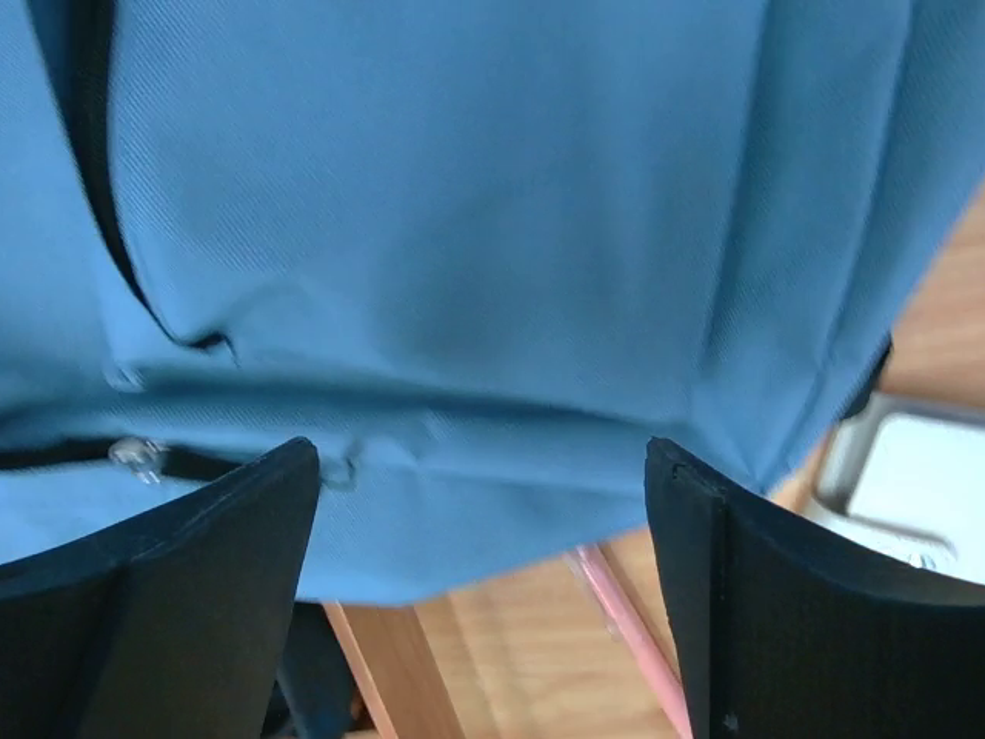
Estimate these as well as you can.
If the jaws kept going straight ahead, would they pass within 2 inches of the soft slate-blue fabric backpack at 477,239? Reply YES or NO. YES
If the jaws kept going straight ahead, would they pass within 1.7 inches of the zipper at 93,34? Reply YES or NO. NO
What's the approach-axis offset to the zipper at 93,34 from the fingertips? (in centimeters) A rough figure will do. 7 centimeters
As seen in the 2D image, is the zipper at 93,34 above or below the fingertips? above
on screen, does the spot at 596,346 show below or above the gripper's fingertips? above
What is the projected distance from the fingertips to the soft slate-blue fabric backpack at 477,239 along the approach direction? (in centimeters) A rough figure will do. 5 centimeters
